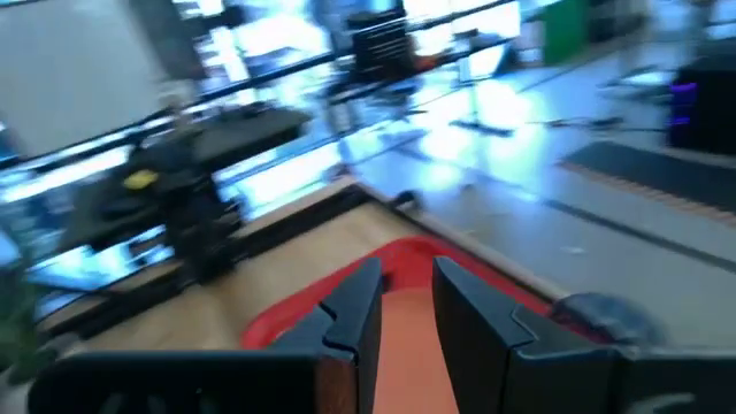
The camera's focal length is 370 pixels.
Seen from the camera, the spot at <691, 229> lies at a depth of 1.82 m.
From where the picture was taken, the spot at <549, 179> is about 2.49 m away.
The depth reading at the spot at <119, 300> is 0.72 m.
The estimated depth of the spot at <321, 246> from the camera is 0.76 m.
